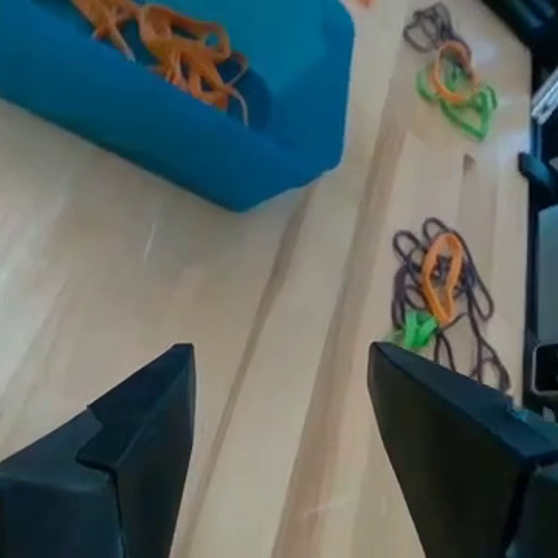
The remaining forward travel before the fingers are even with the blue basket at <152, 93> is 12.4 cm.
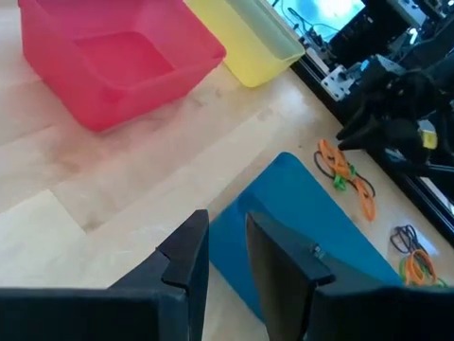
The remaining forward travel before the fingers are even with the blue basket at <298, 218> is 20.7 cm.
